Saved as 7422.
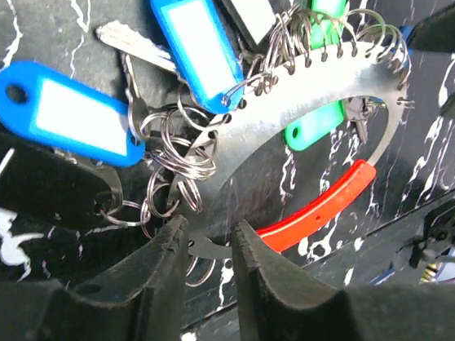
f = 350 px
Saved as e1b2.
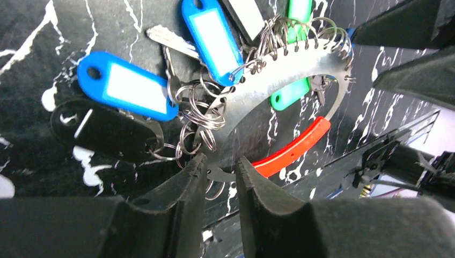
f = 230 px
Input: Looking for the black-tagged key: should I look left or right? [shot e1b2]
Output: left
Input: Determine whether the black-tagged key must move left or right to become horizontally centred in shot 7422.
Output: right
